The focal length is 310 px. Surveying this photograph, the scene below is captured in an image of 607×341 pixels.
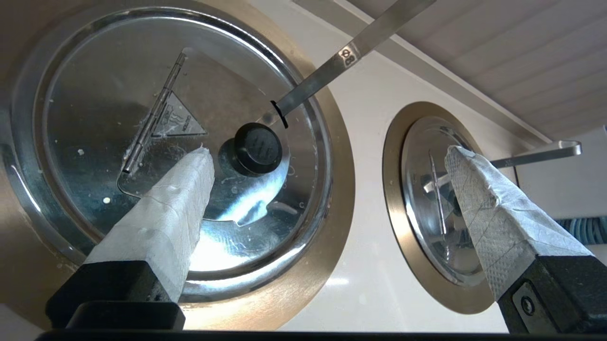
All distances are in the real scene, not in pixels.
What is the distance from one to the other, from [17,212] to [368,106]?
35.4cm

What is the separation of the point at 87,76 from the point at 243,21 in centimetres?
15.6

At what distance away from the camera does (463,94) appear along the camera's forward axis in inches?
21.03

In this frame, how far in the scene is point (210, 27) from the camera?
281mm

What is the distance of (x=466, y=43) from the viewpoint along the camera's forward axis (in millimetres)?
456

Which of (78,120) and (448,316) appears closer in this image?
(78,120)

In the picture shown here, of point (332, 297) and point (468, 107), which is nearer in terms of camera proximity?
point (332, 297)

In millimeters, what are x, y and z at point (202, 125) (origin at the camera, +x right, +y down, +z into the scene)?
(-83, -40, 252)

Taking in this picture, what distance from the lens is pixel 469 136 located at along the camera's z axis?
0.52 m

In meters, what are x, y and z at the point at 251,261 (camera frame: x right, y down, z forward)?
(-0.042, 0.068, 0.244)

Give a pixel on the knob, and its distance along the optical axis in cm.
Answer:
[258, 148], 25.5 cm

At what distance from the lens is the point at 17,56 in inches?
7.40

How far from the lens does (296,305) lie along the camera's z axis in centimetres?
25.6

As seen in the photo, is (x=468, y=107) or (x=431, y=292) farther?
(x=468, y=107)

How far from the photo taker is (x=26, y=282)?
0.17 m

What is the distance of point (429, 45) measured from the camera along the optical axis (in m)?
0.46

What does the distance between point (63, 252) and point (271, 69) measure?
226 millimetres

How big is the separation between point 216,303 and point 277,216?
0.08 meters
